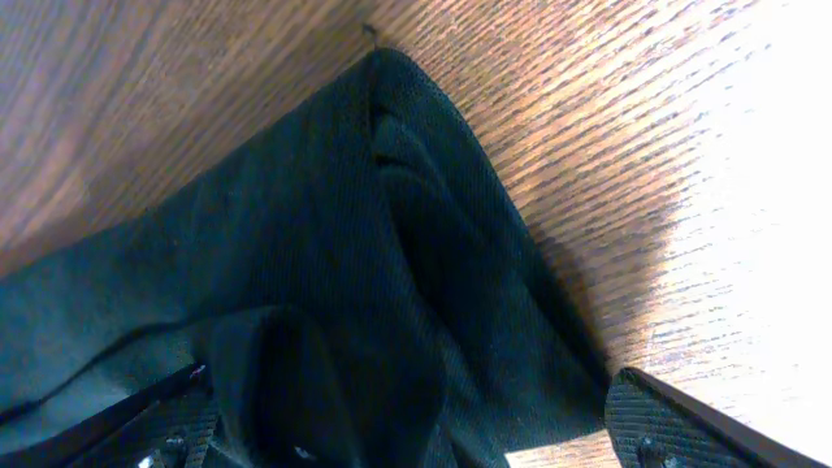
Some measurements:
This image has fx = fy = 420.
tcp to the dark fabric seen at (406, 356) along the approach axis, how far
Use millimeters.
14 millimeters

